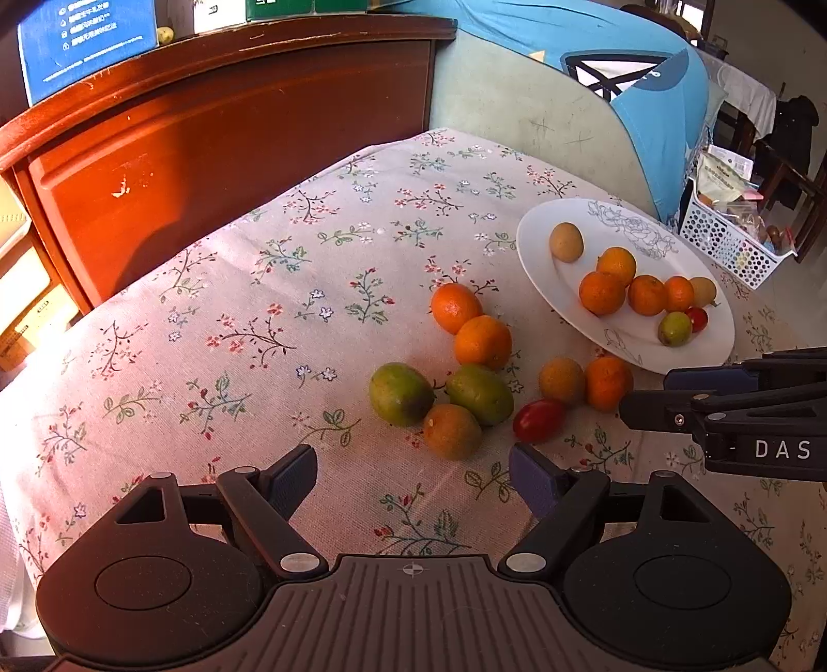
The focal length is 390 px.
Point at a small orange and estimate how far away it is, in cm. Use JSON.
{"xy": [484, 339], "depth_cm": 20.0}
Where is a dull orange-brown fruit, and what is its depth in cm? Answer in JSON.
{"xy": [610, 379], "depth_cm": 19.3}
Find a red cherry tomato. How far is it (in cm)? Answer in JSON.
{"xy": [541, 418], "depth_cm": 18.4}
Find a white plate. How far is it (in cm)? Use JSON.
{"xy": [627, 334], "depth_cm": 23.6}
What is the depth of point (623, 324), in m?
0.243
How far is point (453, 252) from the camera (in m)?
0.286
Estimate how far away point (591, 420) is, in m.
0.202
